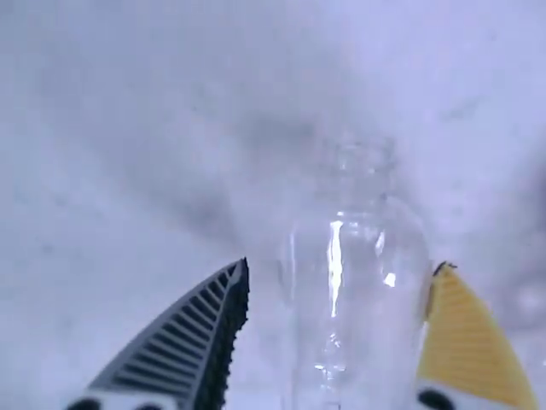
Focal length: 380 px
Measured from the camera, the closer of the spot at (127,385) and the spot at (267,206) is the spot at (127,385).
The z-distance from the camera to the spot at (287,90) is 11.0 centimetres.
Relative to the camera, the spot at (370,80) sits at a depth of 10.9 centimetres.
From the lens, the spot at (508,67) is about 10.8 centimetres away.
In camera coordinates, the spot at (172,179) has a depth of 12.2 centimetres.
